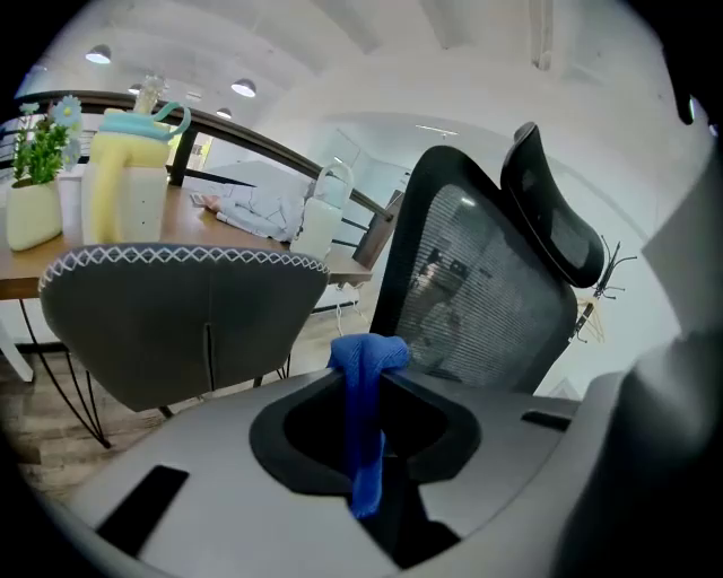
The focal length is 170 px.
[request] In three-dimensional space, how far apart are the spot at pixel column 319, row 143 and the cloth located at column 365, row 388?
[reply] 3.99 meters.
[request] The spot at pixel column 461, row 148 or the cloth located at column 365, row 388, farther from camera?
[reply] The spot at pixel column 461, row 148.
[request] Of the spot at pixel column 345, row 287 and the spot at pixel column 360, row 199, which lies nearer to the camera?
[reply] The spot at pixel column 360, row 199.
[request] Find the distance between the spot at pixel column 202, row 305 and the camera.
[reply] 0.12 meters.
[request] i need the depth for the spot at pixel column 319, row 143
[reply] 2.75 meters.
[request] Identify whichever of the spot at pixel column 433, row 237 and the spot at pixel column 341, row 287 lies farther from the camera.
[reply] The spot at pixel column 341, row 287.
